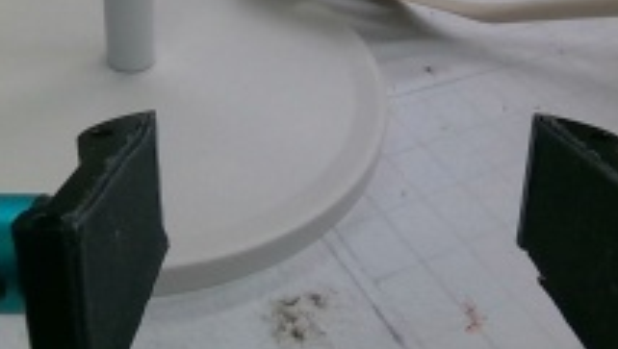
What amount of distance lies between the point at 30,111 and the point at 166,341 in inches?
4.01

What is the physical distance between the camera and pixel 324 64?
0.273 m

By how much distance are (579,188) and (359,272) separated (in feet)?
0.404

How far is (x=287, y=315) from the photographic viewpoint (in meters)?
0.193

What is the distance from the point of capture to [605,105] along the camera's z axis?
1.003ft

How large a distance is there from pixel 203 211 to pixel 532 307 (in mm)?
111

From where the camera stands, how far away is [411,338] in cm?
19.4

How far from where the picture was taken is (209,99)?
243 millimetres

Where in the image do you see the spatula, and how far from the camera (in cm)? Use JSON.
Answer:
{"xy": [570, 7], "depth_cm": 32.0}

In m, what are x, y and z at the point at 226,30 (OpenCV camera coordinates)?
(-0.038, -0.066, 0.281)

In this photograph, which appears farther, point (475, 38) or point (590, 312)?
point (475, 38)

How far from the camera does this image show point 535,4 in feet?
1.062

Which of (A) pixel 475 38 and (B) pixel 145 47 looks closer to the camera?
(B) pixel 145 47

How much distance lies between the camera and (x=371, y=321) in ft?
0.643

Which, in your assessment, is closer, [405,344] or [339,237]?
[405,344]

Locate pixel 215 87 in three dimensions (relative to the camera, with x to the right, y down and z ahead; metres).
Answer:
(-0.038, -0.035, 0.249)

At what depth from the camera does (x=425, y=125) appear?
0.887 feet

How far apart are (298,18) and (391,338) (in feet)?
0.541
